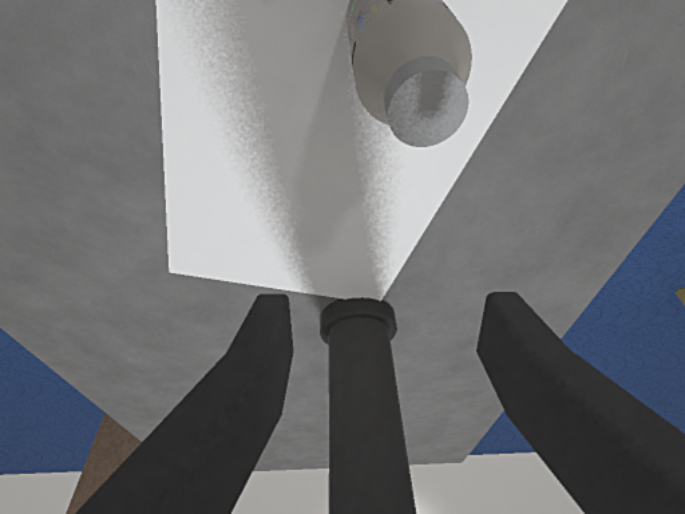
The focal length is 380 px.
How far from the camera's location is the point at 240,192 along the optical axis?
307mm

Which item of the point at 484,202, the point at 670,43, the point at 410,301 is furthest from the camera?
the point at 410,301

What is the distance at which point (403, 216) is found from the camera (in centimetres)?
33.3

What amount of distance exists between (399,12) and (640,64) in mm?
202

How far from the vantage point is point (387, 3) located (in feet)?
0.519

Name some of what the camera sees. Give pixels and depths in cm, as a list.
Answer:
- bottle (411, 67): 13.6 cm

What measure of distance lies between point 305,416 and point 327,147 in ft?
1.789

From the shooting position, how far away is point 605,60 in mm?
245

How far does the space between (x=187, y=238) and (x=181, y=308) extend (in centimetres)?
11.8

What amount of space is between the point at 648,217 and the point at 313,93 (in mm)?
325

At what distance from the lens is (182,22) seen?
218 millimetres

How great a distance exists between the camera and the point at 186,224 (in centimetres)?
33.1

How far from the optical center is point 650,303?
2112 millimetres

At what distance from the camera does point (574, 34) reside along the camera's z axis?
0.763 ft

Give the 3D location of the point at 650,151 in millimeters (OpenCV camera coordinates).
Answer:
(243, -83, 297)

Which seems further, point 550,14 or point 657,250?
point 657,250

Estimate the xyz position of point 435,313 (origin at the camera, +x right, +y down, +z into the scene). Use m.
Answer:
(0.111, 0.068, 0.452)

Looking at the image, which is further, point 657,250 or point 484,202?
point 657,250
